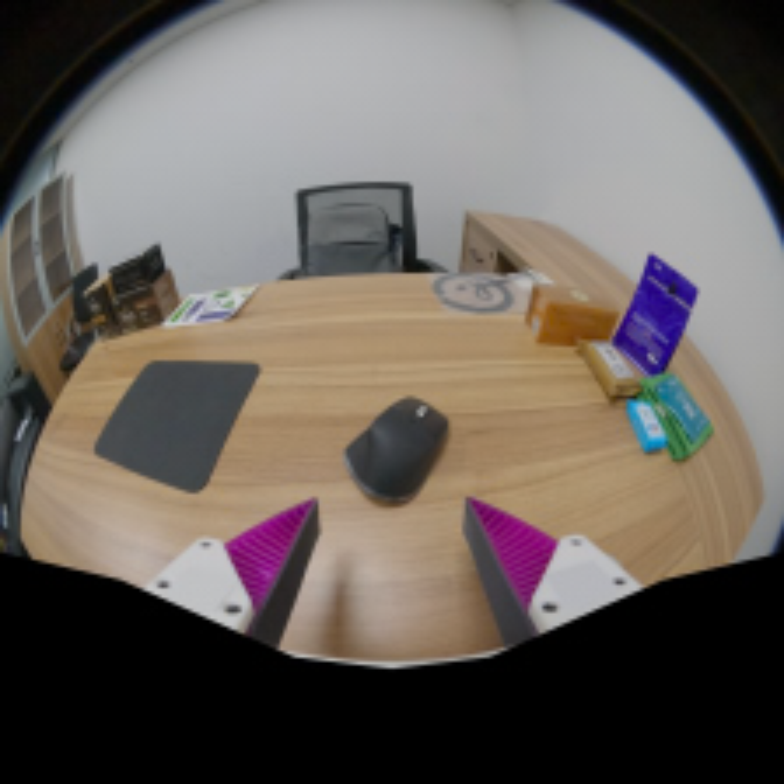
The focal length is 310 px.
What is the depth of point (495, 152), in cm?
121.6
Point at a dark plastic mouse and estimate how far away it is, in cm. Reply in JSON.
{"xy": [400, 446], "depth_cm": 26.3}
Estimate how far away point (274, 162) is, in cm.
119.7
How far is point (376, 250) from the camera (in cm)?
91.2
